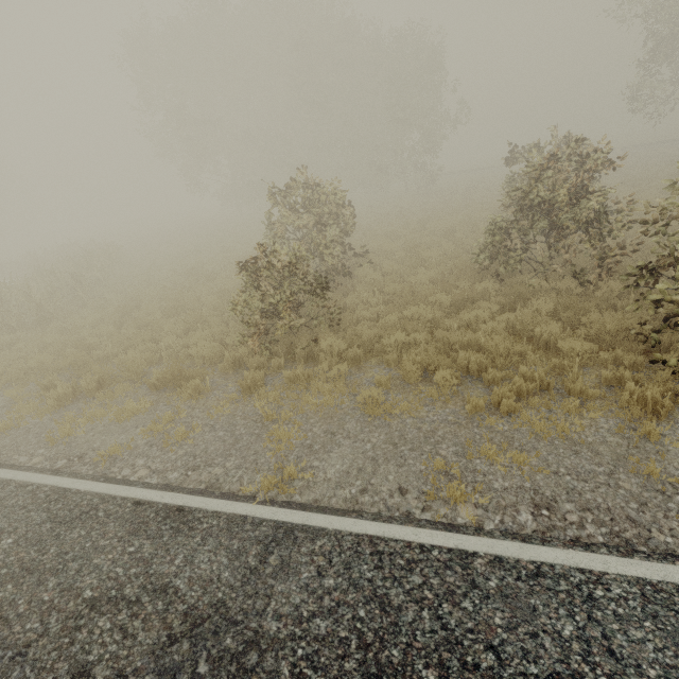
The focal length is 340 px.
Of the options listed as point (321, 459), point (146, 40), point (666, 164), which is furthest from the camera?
point (146, 40)

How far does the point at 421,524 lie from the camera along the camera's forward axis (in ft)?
12.2

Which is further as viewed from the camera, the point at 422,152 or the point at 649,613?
the point at 422,152

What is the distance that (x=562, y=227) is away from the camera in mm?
8320

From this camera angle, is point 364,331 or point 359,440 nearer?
point 359,440

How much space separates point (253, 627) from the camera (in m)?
3.02

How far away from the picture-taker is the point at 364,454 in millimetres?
4883

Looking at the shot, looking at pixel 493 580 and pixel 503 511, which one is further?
pixel 503 511

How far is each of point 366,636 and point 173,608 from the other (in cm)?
187

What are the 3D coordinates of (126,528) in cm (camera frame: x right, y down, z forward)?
(-262, 233, 418)

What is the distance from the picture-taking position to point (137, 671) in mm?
2855

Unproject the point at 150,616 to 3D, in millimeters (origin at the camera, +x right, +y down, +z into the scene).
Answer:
(-1798, 2634, 3223)

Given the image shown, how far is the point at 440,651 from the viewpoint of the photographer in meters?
2.68

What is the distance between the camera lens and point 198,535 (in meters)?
3.96

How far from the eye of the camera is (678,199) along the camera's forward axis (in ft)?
43.6

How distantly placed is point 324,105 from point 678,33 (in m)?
20.7

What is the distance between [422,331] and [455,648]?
5.61 m

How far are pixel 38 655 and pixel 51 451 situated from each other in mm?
4011

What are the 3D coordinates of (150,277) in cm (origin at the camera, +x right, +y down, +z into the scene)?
(-970, -318, 1739)

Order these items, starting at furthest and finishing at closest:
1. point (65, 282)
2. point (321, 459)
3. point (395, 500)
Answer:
point (65, 282), point (321, 459), point (395, 500)

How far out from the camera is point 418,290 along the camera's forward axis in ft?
29.7

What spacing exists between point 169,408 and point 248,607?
451cm
